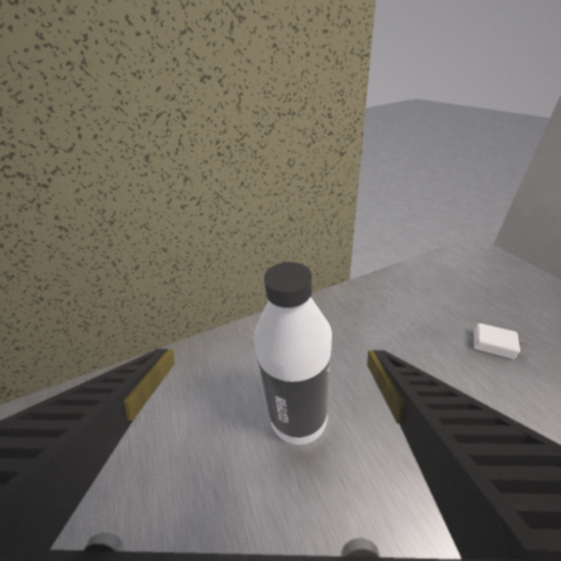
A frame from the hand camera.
Input: how far away is the plug seen at (x=500, y=342) from the camera in this shot
Output: roughly 322 mm
Input: Roughly how far is the plug seen at (x=500, y=342) from pixel (x=550, y=384) in the actual scene?
Output: roughly 56 mm
Input: In this photo, does the bottle seen at (x=294, y=355) lie less than 100 mm from the point the shot was taken from? (Y/N)
Output: N
Input: How far from the camera would you say pixel (x=550, y=384) is?
Output: roughly 298 mm
Input: Tell me the distance from the viewpoint to pixel (x=161, y=275).
Output: roughly 715 mm
Input: How far off is pixel (x=125, y=201) from whoever took this picture?
Output: roughly 590 mm
